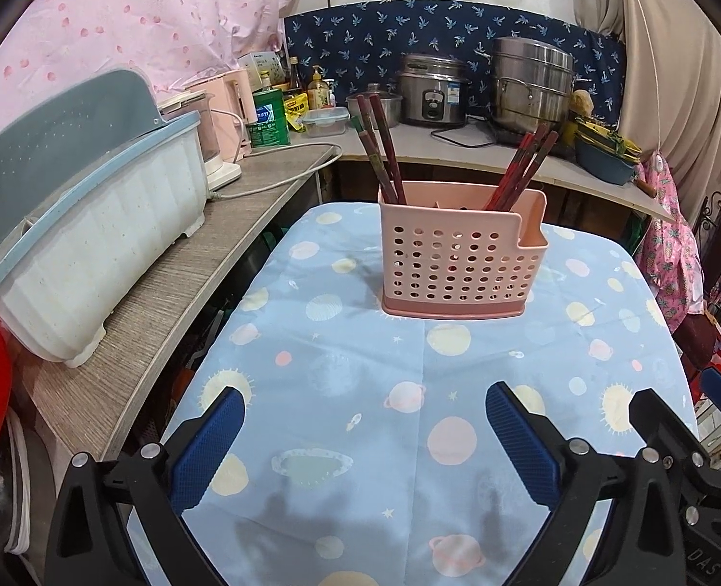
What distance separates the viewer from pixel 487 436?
237 mm

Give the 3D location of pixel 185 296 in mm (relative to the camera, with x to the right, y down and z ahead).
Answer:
(-210, 4, 313)

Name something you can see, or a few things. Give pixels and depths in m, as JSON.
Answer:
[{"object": "back counter", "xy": [416, 147], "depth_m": 0.708}, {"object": "worktop", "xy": [343, 372], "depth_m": 0.304}, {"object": "pink utensil basket", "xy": [458, 261], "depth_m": 0.288}]

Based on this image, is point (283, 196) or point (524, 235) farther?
point (283, 196)

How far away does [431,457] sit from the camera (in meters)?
0.231

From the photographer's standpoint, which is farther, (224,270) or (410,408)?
(224,270)

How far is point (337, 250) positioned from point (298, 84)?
900mm

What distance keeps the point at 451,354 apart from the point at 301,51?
1326 mm

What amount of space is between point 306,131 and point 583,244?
887 millimetres

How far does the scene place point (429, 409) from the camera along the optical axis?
0.872 feet

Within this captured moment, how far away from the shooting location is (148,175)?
0.277m

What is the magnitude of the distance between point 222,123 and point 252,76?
20.25 inches

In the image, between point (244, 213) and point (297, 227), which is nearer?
point (244, 213)

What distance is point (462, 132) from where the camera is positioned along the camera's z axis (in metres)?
0.826

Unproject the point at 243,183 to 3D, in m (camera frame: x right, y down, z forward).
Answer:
(-0.238, -0.222, 0.542)

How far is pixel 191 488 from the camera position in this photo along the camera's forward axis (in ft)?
0.204

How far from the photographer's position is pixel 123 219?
26.0 centimetres

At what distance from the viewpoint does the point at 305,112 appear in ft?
3.024
